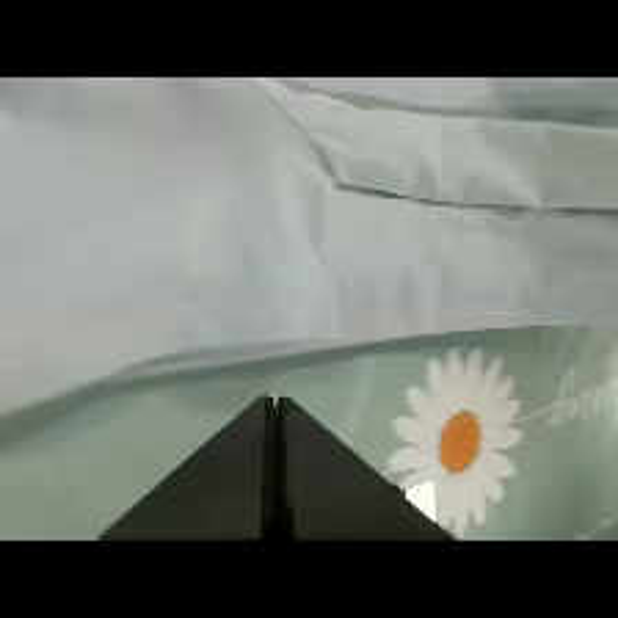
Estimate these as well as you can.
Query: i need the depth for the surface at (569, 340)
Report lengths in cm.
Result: 48.1 cm
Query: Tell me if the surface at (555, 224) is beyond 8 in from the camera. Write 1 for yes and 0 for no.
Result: 1
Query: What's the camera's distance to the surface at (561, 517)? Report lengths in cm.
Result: 48.7 cm
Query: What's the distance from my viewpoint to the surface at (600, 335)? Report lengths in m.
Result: 0.502 m
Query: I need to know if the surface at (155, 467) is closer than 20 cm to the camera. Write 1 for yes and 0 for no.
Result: 0
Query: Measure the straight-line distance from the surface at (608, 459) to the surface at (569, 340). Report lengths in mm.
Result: 111 mm
